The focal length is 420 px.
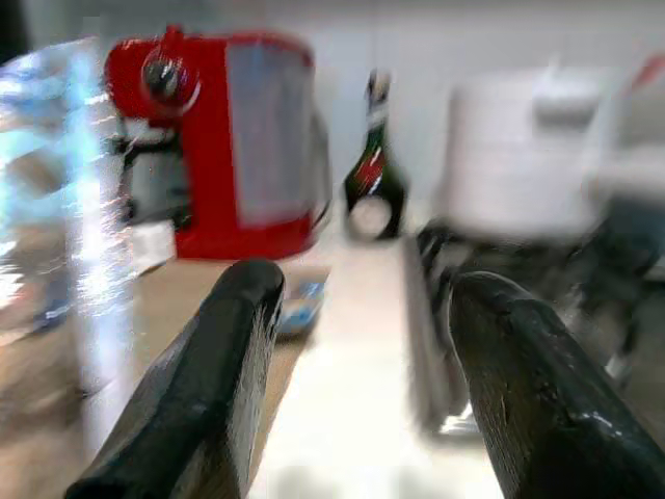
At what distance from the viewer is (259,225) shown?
48.5cm

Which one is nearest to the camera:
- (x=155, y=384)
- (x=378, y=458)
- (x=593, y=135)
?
(x=155, y=384)

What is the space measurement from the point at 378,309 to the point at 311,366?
0.337ft

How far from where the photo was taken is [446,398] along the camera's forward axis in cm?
23.3

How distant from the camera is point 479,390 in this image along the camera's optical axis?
0.294 feet

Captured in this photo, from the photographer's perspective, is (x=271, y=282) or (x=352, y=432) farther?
(x=352, y=432)

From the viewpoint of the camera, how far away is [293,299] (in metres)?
0.333

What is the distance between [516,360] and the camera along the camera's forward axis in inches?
2.74

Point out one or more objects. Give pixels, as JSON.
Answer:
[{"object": "blue-and-clear wrapper", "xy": [302, 304]}]

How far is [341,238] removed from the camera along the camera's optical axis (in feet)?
1.930

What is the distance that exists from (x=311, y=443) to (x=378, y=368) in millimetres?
76

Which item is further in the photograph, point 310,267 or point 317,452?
point 310,267

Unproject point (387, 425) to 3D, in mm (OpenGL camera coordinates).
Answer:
(29, -95, -221)

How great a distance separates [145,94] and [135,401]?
482 mm

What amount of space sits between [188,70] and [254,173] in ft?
0.413

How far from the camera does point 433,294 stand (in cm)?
36.9

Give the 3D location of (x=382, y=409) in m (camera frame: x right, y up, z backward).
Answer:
(0.028, -0.091, -0.234)

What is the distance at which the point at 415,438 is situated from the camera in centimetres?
21.0
